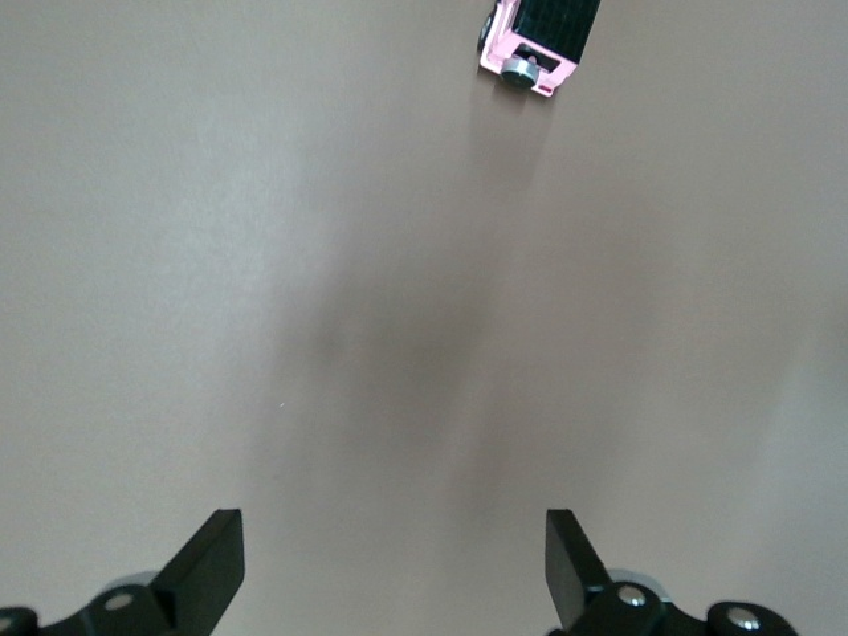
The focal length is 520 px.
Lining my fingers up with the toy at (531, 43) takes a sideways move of 7 cm to the right.
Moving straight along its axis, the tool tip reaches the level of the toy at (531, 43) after 13 cm.
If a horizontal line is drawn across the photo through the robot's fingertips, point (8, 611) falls below it.
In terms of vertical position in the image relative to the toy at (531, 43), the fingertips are further down.
